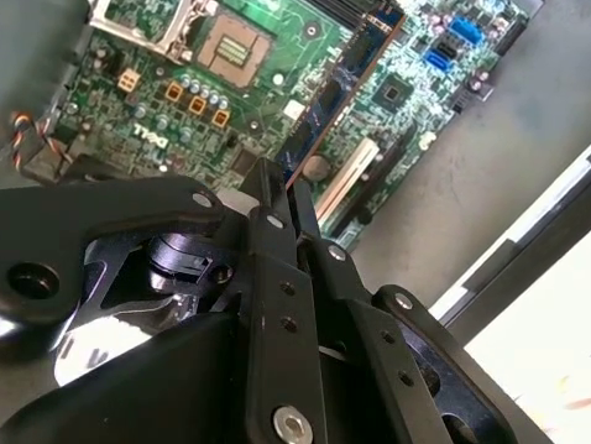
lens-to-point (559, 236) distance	22.5 centimetres
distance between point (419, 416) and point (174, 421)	3.7 centimetres
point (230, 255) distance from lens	11.2 centimetres
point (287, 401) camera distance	6.8 centimetres
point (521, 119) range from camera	29.7 centimetres
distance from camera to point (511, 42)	32.7 centimetres
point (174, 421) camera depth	6.4 centimetres
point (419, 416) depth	7.6 centimetres
